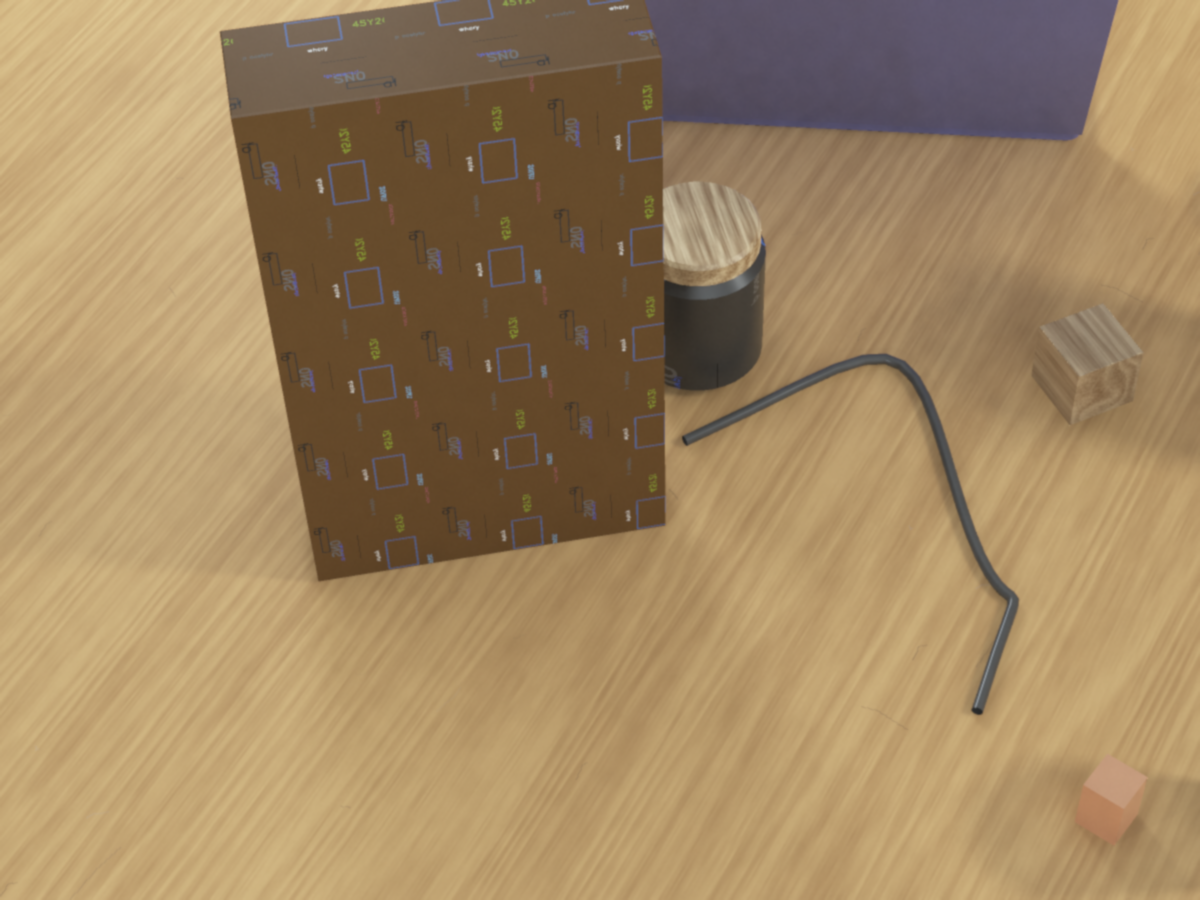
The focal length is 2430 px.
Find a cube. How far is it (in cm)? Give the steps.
Pixel: (1086, 363)
Edge pixels: (1037, 382), (1136, 344)
Apparent size = sqrt((1136 - 1037)^2 + (382 - 344)^2) = 106 px
Actual size ≈ 5.7 cm
Depth = focal length * actual size / apparent size = 2430 * 5.7 / 106 = 130.7 cm
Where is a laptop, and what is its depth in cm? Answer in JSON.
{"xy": [884, 64], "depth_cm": 135.1}
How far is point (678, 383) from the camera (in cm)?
128.8
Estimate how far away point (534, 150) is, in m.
1.027
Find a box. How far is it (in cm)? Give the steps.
Pixel: (461, 270)
Edge pixels: (266, 306), (663, 249)
Apparent size = sqrt((663 - 266)^2 + (306 - 249)^2) = 401 px
Actual size ≈ 17.8 cm
Depth = focal length * actual size / apparent size = 2430 * 17.8 / 401 = 107.9 cm
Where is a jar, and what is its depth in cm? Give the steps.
Pixel: (711, 285)
Edge pixels: (714, 183), (715, 388)
Apparent size = sqrt((715 - 714)^2 + (388 - 183)^2) = 205 px
Actual size ≈ 10.9 cm
Depth = focal length * actual size / apparent size = 2430 * 10.9 / 205 = 129.2 cm
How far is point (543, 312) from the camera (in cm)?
110.3
